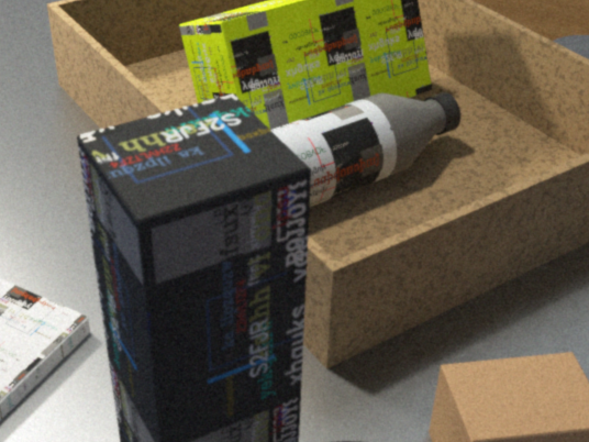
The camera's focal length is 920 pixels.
point x=431, y=394 further than 9.2 in from cam
Write 1 for yes and 0 for no. 1
the box located at x=201, y=296 further than 10 in from cam
Write 1 for yes and 0 for no. 1
how far away is point x=214, y=404 from the camera in this shot
Answer in inches. Tell me briefly. Around 15.6 in.
At what distance from the camera does point x=473, y=419 appear in inches? Tell me briefly. 17.3 in or so.
Depth check: which is nearer the camera, point x=556, y=238 or point x=190, y=8? Tell me briefly. point x=556, y=238
Is the separation between point x=374, y=172 and the camera under 50 in? Write 1 for yes and 0 for no. 1
